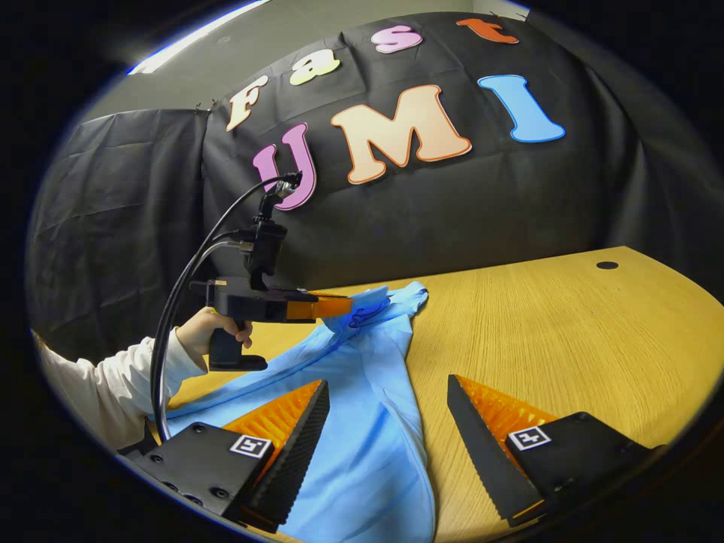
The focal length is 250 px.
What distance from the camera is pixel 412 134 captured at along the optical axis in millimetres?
552

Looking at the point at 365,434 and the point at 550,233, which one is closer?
the point at 365,434

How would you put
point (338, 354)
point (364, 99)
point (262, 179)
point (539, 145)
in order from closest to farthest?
point (338, 354)
point (539, 145)
point (364, 99)
point (262, 179)

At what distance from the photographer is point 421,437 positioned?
165 mm

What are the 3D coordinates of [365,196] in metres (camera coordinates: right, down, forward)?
(0.006, -0.245, 0.666)

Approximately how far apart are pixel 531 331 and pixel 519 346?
0.04 meters

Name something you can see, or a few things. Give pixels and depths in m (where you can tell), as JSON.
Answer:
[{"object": "small square black-and-white marker", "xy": [526, 437], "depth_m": 0.052}, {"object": "white sleeve cuff", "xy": [121, 377]}]

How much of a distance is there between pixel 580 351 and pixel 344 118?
82.9cm

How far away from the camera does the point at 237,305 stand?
217 mm

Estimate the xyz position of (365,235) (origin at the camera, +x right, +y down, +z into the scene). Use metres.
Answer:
(0.009, -0.121, 0.714)

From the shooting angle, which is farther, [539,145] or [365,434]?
[539,145]

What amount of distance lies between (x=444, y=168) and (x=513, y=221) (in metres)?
0.24

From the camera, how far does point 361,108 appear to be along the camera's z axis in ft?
1.88

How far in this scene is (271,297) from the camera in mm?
249

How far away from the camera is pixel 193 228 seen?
0.88m

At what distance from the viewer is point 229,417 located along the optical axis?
241 millimetres

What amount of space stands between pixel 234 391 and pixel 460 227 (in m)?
0.65

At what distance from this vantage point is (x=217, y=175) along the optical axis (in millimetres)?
844
